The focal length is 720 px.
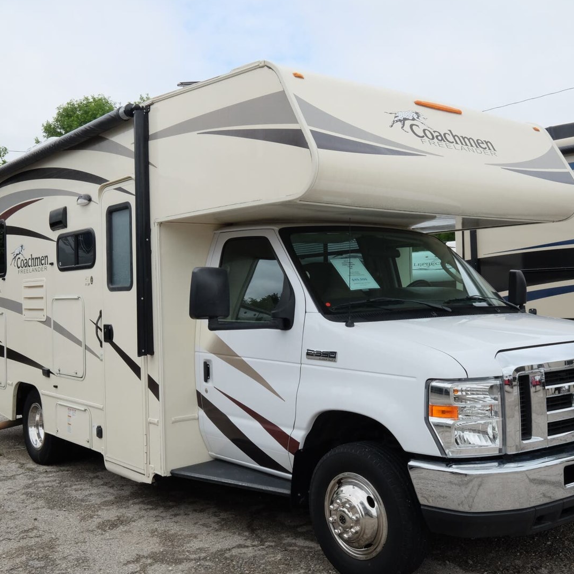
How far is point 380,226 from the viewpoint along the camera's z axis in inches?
210

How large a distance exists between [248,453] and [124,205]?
219 cm

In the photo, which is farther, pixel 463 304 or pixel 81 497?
pixel 81 497

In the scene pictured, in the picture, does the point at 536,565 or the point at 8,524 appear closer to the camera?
the point at 536,565

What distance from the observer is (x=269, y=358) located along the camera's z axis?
188 inches

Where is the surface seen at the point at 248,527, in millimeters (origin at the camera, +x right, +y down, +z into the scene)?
(-280, 1756, 5236)

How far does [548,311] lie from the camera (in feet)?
23.9

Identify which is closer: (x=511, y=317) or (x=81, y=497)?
(x=511, y=317)

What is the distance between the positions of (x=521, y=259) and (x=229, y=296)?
3.93 meters

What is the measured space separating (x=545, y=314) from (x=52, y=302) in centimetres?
487

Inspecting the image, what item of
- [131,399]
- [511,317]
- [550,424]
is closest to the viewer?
[550,424]

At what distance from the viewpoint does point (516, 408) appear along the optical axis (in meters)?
3.68

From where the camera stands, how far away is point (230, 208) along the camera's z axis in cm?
467

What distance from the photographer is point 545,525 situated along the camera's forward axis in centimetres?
372

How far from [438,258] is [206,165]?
1899 millimetres

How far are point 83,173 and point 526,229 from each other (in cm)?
444

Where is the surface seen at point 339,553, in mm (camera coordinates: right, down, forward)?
(305, 1555, 4182)

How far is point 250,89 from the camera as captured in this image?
4.56 meters

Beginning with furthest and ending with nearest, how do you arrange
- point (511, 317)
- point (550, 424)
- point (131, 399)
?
point (131, 399) → point (511, 317) → point (550, 424)

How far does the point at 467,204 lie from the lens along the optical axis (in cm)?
494

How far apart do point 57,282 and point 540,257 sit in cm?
478

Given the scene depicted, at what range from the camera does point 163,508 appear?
5.80 m

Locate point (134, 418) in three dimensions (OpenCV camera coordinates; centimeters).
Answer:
(-120, 104, 565)
